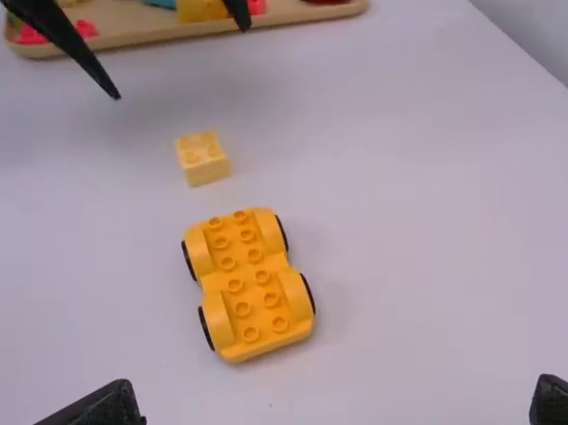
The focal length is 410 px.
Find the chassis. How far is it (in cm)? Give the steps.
Pixel: (249, 284)
Opposite edges: (201, 298), (293, 266)
Span in the image = √((293 − 201)² + (298 − 266)²) = 97 px
Real span ≈ 5.4 cm
Distance from the camera = focal length × real span ÷ span in the image = 410 × 5.4 ÷ 97 = 22.8 cm
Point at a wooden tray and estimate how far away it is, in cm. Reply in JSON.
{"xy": [285, 21], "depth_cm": 43.4}
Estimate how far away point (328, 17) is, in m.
0.45
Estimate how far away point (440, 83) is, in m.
0.39
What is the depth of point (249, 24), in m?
0.28
